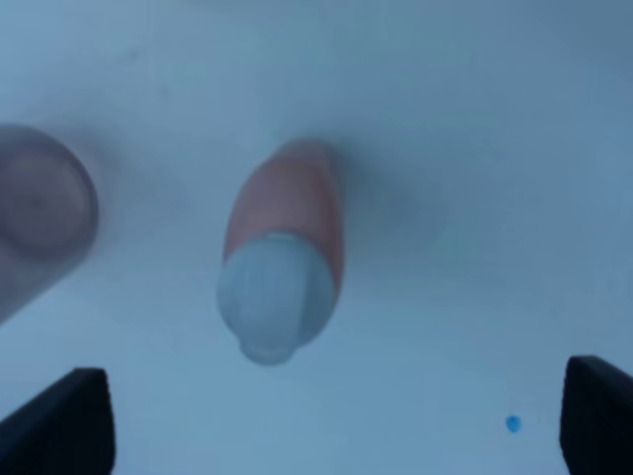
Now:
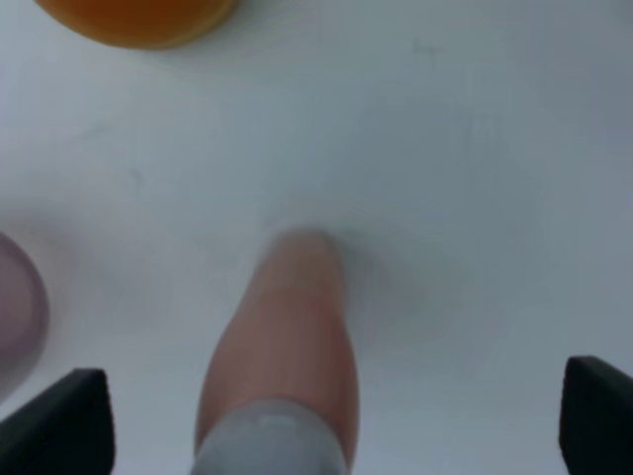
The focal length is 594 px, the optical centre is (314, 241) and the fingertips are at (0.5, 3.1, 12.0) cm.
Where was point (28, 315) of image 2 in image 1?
[81, 210]
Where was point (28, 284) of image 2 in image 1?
[80, 185]
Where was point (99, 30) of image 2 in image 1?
out of view
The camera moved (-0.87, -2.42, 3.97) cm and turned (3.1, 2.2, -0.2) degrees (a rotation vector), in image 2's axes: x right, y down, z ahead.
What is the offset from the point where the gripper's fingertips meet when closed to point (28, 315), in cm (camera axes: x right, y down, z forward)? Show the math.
Same point in image 1: (81, 210)
Lens distortion: small
With the camera's turn undone = (81, 210) rotated by (-3.1, -2.2, 0.2) degrees = (55, 241)
Parallax in y = 241 - 315 = -74 px
Pixels from centre = 241 - 241 = 0 px
Depth = (focal length * move down - pixels from centre * move ahead) / parallax = (594 * (-2.42) - 0 * 3.97) / (-74) = (-1437.48 - 0) / (-74) = -1437.48 / (-74) = 19.4 cm
Right of the camera = (x - centre x) * depth / focal length = (28 - 314) * 19.4 / 594 = -9.3 cm
Down from the camera = (y - centre y) * depth / focal length = (315 - 241) * 19.4 / 594 = 2.4 cm
Offset = (right, down, depth) - fingertips = (-9.3, 2.4, 19.4) - (0.5, 3.1, 12.0) = (-9.8, -0.7, 7.4) cm
Would closing now pinch that exact spot? no
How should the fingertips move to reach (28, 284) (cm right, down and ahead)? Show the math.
Same point in image 1: (80, 185)
Lens distortion: small
With the camera's turn undone = (80, 185) rotated by (-3.1, -2.2, 0.2) degrees = (54, 216)
Parallax in y = 216 - 284 = -68 px
Pixels from centre = 216 - 241 = -25 px
Depth = (focal length * move down - pixels from centre * move ahead) / parallax = (594 * (-2.42) - (-25) * 3.97) / (-68) = (-1437.48 - (-99.25)) / (-68) = -1338.23 / (-68) = 19.7 cm
Right of the camera = (x - centre x) * depth / focal length = (28 - 314) * 19.7 / 594 = -9.5 cm
Down from the camera = (y - centre y) * depth / focal length = (284 - 241) * 19.7 / 594 = 1.4 cm
Offset = (right, down, depth) - fingertips = (-9.5, 1.4, 19.7) - (0.5, 3.1, 12.0) = (-10.0, -1.7, 7.7) cm
Would closing now pinch that exact spot? no
